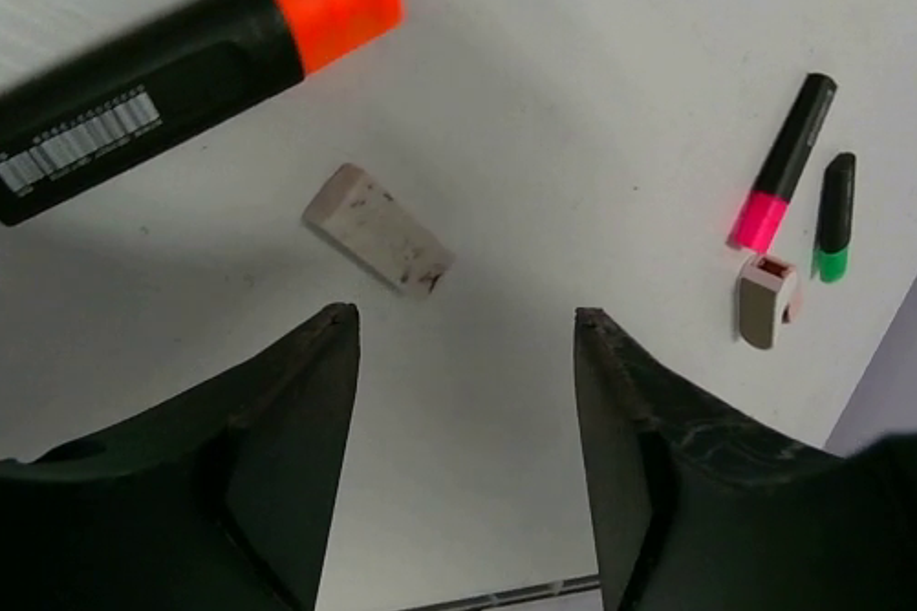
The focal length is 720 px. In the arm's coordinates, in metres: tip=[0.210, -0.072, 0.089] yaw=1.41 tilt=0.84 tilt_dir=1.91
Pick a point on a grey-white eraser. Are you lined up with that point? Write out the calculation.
Grey-white eraser: pixel (359, 216)
Where the gripper would land if lowered straight down: (270, 198)
Error right in the image ≈ 0.022 m
Error up in the image ≈ -0.011 m
Image right, in the arm's axes = (cos(yaw), sin(yaw)) = (cos(1.41), sin(1.41)) = (0.160, 0.987)
Image up, in the arm's axes = (-sin(yaw), cos(yaw)) = (-0.987, 0.160)
Move = error right · image right + error up · image up = 0.022 · (0.160, 0.987) + (-0.011) · (-0.987, 0.160) = (0.014, 0.020) m
Goal = tip + move = (0.210, -0.072) + (0.014, 0.020) = (0.224, -0.052) m
Length of the move = √(0.014² + 0.020²) = 0.024 m
Lined up (within 0.02 m)? 0.024 ≥ 0.02, so no
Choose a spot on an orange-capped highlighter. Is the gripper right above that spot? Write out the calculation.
Orange-capped highlighter: pixel (200, 64)
Where the gripper would land if lowered straight down: (270, 198)
Error right in the image ≈ -0.017 m
Error up in the image ≈ 0.044 m
Image right, in the arm's axes = (cos(yaw), sin(yaw)) = (cos(1.41), sin(1.41)) = (0.160, 0.987)
Image up, in the arm's axes = (-sin(yaw), cos(yaw)) = (-0.987, 0.160)
Move = error right · image right + error up · image up = -0.017 · (0.160, 0.987) + 0.044 · (-0.987, 0.160) = (-0.046, -0.010) m
Goal = tip + move = (0.210, -0.072) + (-0.046, -0.010) = (0.164, -0.082) m
Length of the move = √((-0.046)² + (-0.010)²) = 0.047 m
Lined up (within 0.02 m)? 0.047 ≥ 0.02, so no
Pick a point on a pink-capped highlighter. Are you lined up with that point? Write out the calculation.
Pink-capped highlighter: pixel (765, 207)
Where the gripper would land if lowered straight down: (270, 198)
Error right in the image ≈ 0.281 m
Error up in the image ≈ -0.096 m
Image right, in the arm's axes = (cos(yaw), sin(yaw)) = (cos(1.41), sin(1.41)) = (0.160, 0.987)
Image up, in the arm's axes = (-sin(yaw), cos(yaw)) = (-0.987, 0.160)
Move = error right · image right + error up · image up = 0.281 · (0.160, 0.987) + (-0.096) · (-0.987, 0.160) = (0.140, 0.262) m
Goal = tip + move = (0.210, -0.072) + (0.140, 0.262) = (0.350, 0.190) m
Length of the move = √(0.140² + 0.262²) = 0.297 m
Lined up (within 0.02 m)? 0.297 ≥ 0.02, so no
